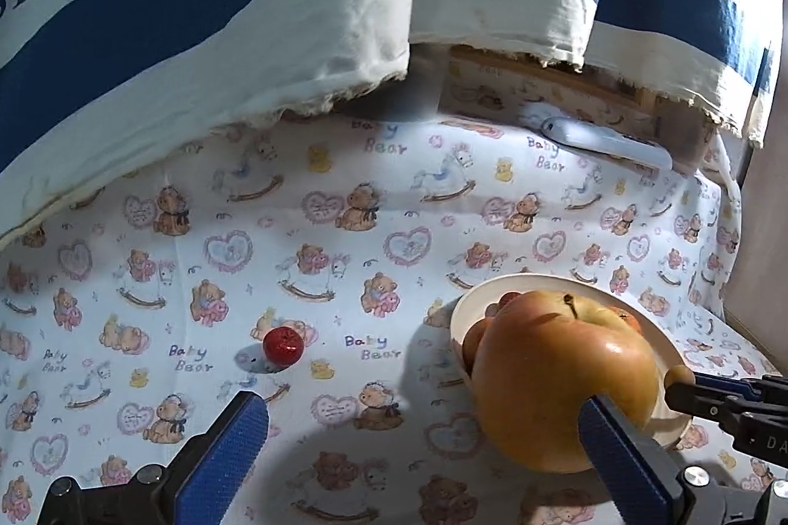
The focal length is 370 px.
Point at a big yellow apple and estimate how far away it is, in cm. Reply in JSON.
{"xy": [551, 352], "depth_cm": 12.6}
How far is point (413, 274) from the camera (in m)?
0.29
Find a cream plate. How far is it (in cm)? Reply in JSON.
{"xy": [665, 426], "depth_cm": 20.3}
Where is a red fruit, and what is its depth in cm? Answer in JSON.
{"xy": [282, 343], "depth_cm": 22.0}
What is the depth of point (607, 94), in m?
0.40
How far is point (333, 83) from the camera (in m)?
0.11
